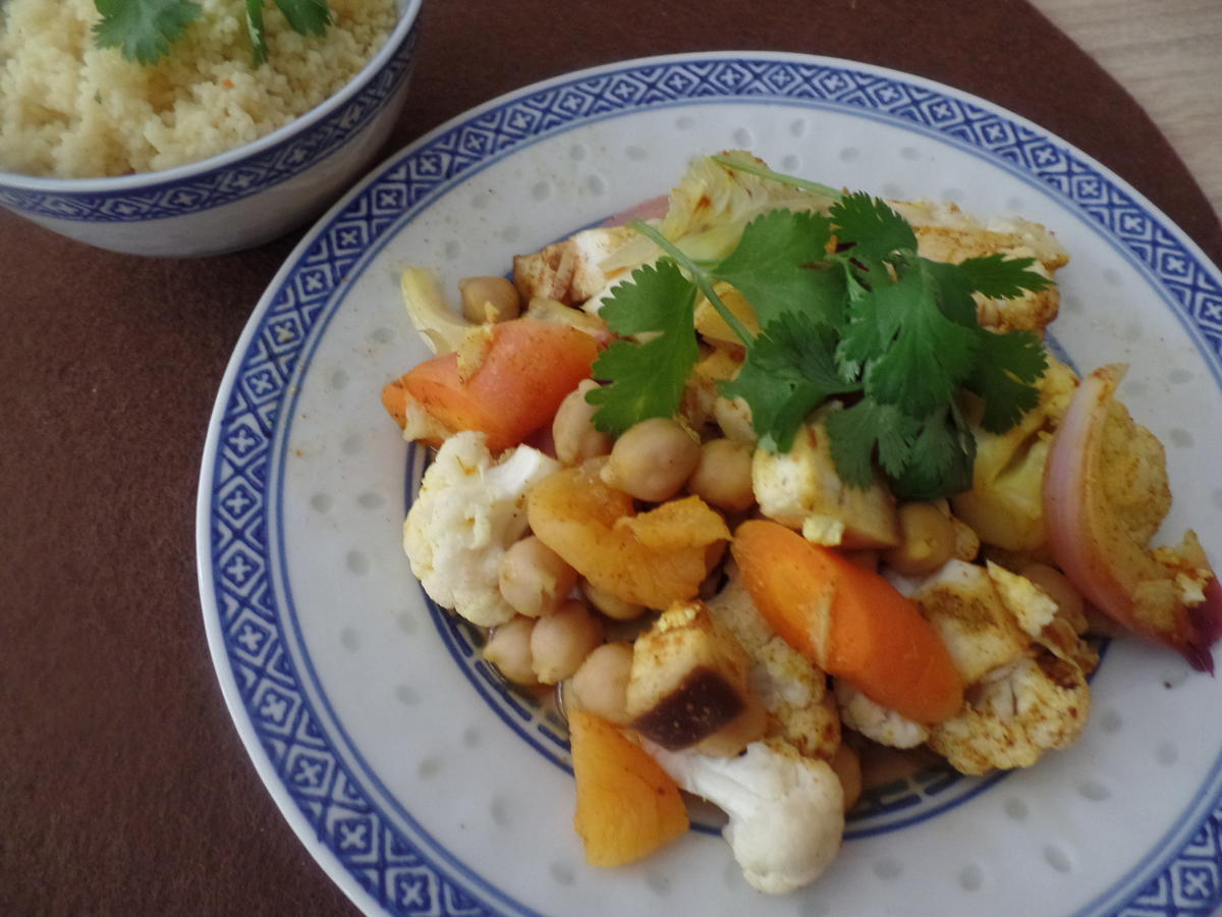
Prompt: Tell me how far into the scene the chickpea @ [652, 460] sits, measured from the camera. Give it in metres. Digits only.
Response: 0.176

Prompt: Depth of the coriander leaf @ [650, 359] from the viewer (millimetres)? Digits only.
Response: 183

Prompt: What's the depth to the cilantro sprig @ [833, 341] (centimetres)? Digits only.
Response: 17.7

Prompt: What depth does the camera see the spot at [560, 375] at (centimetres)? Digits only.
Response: 19.3

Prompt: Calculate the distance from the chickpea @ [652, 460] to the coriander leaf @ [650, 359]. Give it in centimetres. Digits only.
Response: 1.7

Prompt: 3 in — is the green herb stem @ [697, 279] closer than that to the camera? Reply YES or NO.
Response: NO.

